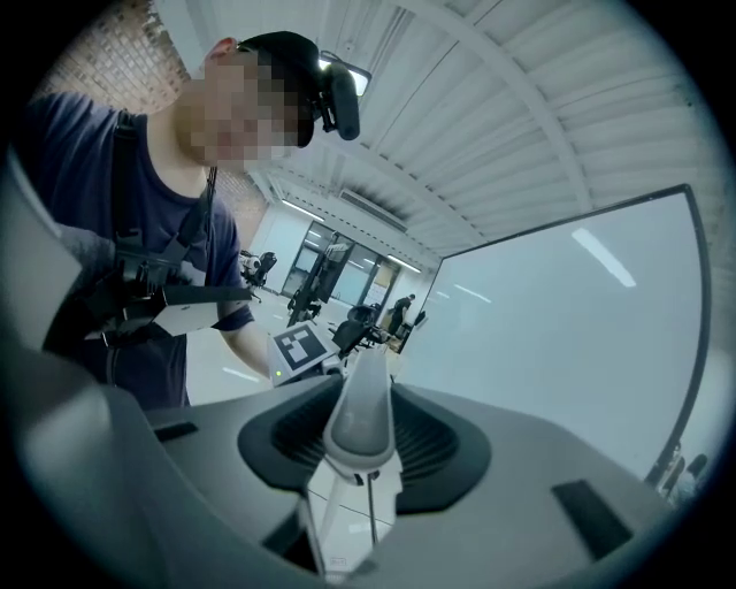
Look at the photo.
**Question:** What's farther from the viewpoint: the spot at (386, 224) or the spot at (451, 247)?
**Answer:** The spot at (451, 247) is the farther one.

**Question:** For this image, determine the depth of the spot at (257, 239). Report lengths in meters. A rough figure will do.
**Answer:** Estimated at 4.3 metres.

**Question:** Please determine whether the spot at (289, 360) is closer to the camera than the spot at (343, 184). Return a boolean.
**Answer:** True

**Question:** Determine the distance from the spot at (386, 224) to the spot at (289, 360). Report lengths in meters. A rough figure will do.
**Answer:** My estimate is 3.3 metres.

